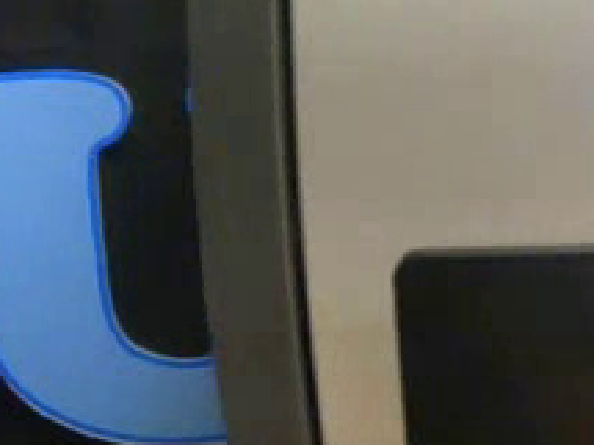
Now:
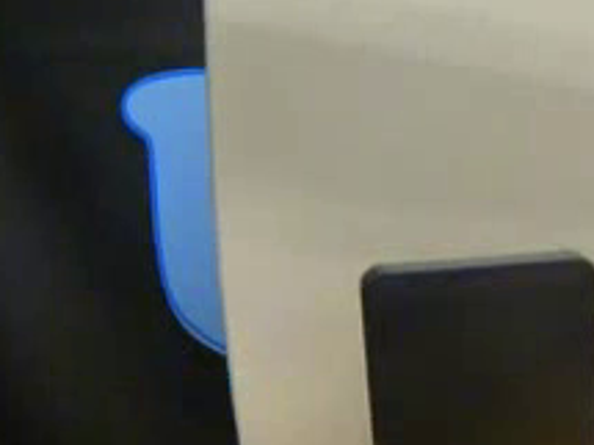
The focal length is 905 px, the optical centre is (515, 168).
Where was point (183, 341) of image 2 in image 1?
[9, 399]
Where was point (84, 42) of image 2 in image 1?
out of view
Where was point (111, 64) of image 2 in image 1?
out of view
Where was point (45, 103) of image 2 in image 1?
out of view
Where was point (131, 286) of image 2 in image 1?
out of view
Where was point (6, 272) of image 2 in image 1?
out of view
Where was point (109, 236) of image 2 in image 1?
out of view
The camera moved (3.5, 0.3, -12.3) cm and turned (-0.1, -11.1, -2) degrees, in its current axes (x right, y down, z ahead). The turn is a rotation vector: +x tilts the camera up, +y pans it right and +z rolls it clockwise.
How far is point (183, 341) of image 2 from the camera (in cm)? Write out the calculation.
In image 1: (9, 399)
Lens distortion: too large to triangulate
Depth ≈ 77.5 cm
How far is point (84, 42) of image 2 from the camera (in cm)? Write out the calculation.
In image 1: out of view, so can't triangulate
Depth ≈ 75.5 cm
